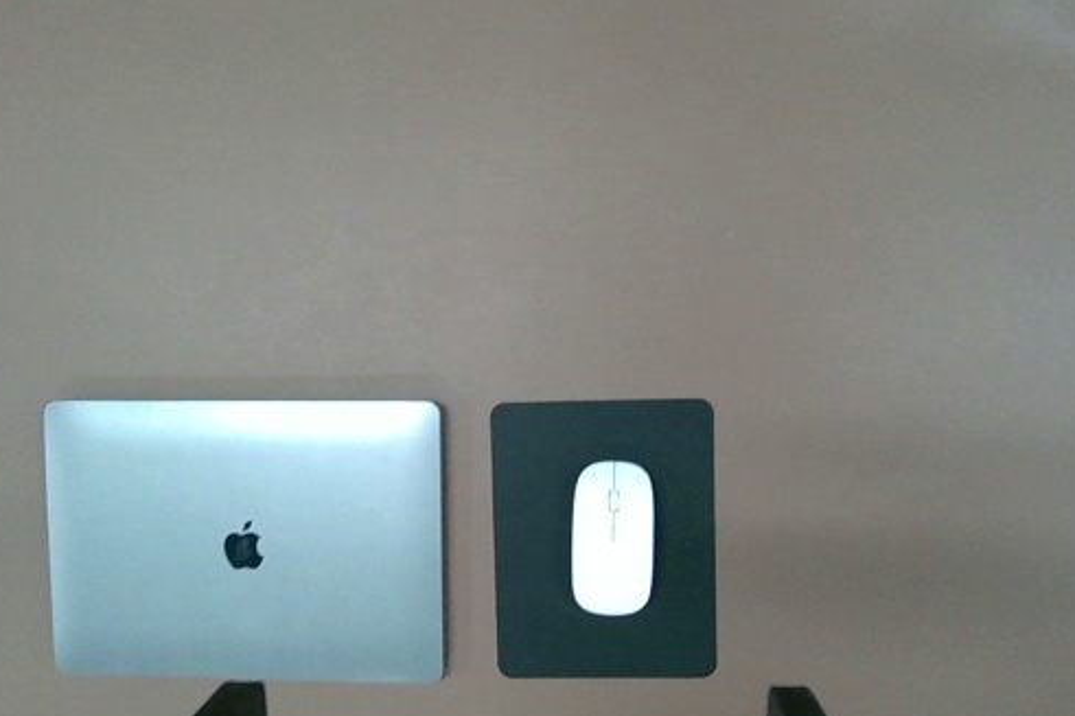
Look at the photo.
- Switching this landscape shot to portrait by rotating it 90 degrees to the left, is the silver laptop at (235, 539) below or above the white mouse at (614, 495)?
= below
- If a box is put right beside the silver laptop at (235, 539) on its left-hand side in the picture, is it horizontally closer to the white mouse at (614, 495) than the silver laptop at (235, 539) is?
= no
